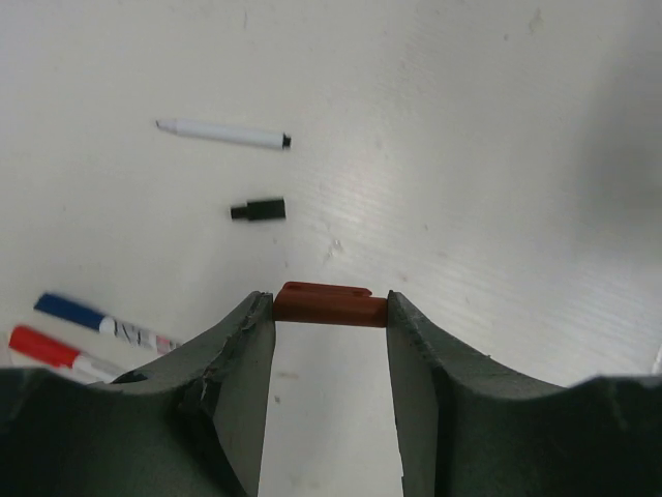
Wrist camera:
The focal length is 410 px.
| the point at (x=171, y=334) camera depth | 25 centimetres. |
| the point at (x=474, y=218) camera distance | 27 centimetres. |
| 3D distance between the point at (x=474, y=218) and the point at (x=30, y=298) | 29 centimetres. |
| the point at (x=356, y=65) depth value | 27 centimetres. |
